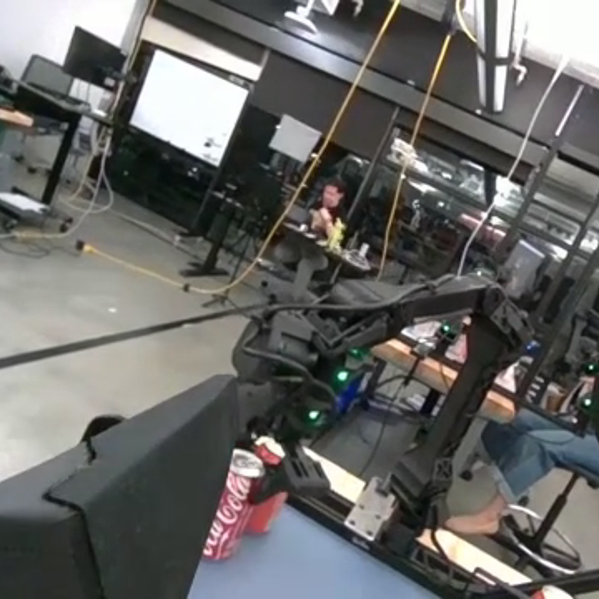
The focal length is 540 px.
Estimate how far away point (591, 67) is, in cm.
433.9
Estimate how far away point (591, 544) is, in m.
3.139
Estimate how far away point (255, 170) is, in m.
4.663
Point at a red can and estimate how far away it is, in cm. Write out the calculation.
Location: (245, 473)
Opposite edges: (218, 559), (251, 453)
Apparent size = sqrt((251 - 218)^2 + (559 - 453)^2) = 111 px
Physical size ≈ 13.8 cm
Depth = focal length * physical size / apparent size = 540 * 13.8 / 111 = 67.1 cm
